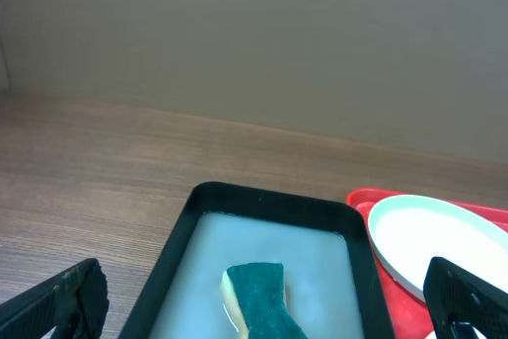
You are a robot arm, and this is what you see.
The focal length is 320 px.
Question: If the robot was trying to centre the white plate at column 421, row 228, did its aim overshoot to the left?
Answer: Yes

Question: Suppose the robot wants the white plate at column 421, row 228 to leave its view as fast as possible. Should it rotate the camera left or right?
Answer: Left

